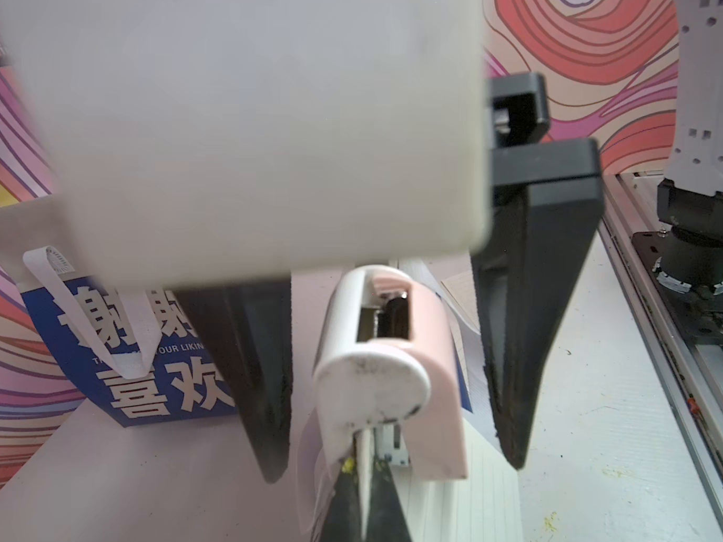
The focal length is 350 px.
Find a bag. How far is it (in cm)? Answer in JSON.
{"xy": [123, 345], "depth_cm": 36.7}
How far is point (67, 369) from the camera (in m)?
0.375
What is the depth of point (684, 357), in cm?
36.8
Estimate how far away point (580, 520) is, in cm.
28.1
